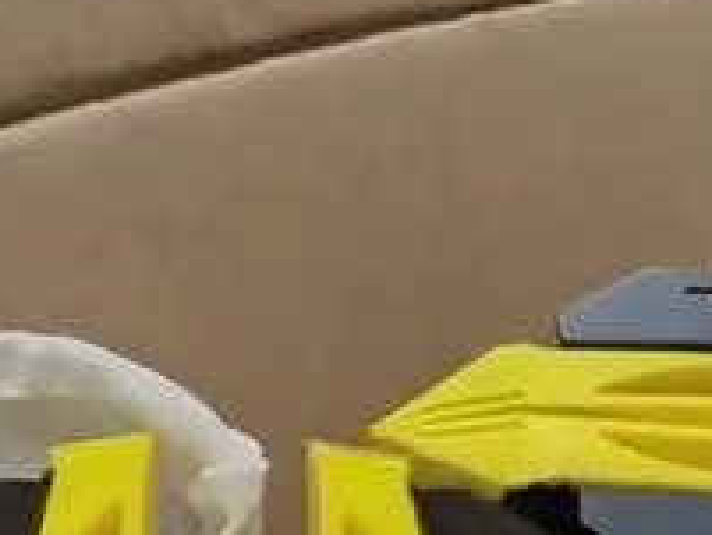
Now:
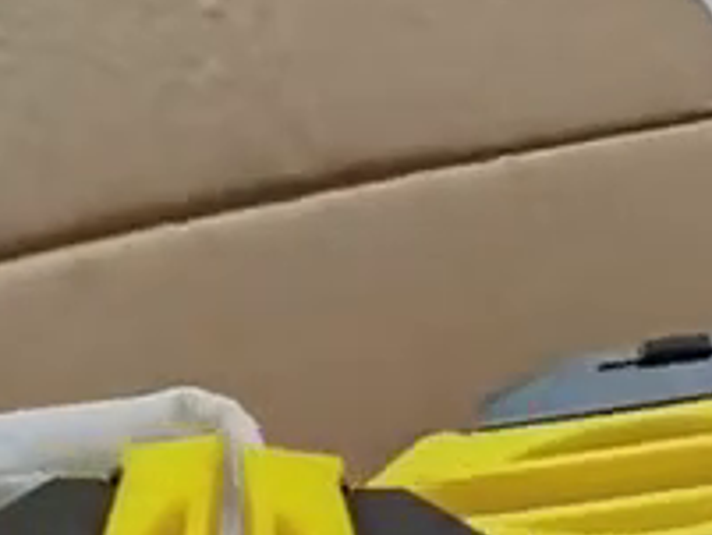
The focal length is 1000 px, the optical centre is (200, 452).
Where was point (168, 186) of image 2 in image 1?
[96, 55]
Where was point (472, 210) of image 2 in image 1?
[431, 82]
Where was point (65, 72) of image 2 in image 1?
out of view
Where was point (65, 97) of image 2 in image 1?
out of view
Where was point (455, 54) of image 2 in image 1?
out of view
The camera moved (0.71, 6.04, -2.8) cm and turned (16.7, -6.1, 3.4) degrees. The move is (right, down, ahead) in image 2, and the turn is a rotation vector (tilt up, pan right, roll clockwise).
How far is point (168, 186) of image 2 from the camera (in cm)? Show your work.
In image 1: (96, 55)
Lens distortion: too large to triangulate
Depth by eye: about 33.0 cm
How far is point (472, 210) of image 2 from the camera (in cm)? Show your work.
In image 1: (431, 82)
Lens distortion: too large to triangulate
Depth by eye: about 38.7 cm
